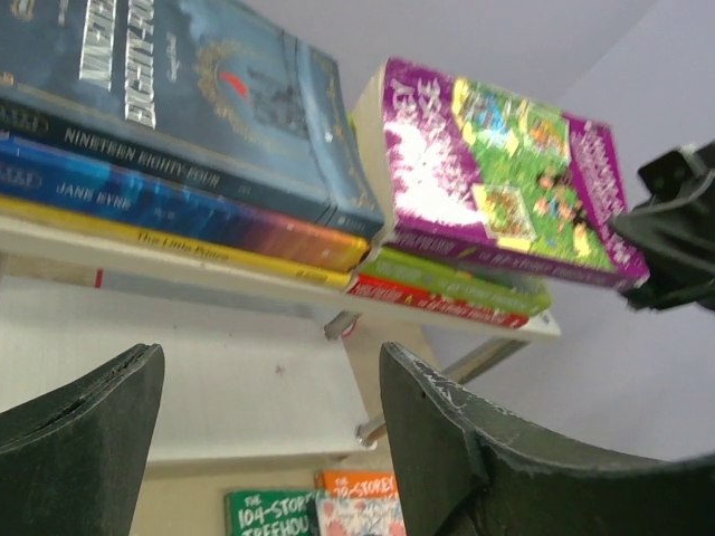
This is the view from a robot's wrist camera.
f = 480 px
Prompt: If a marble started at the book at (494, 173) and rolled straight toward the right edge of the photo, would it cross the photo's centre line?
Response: No.

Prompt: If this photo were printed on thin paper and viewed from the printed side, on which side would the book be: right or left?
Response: Right.

